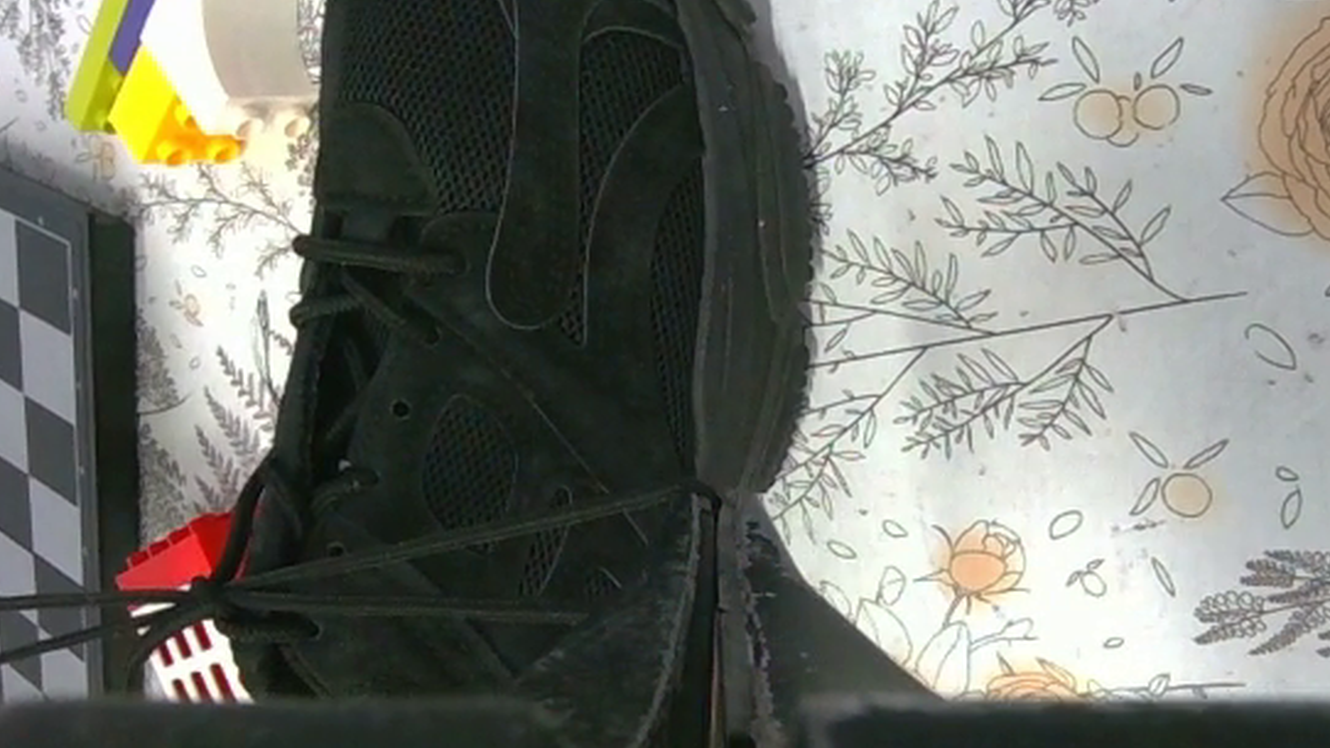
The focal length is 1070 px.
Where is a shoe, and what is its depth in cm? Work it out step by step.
Position in the image: (545, 361)
Edges: (302, 237), (801, 318)
Size in the image = √((801 − 302)² + (318 − 237)²) = 506 px
Real size ≈ 10.4 cm
Distance = focal length × real size / size in the image = 1070 × 10.4 / 506 = 22.0 cm
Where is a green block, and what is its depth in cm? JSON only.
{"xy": [99, 79], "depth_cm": 32.0}
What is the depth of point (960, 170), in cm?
22.1
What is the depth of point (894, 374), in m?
0.239
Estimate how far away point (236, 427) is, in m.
0.375
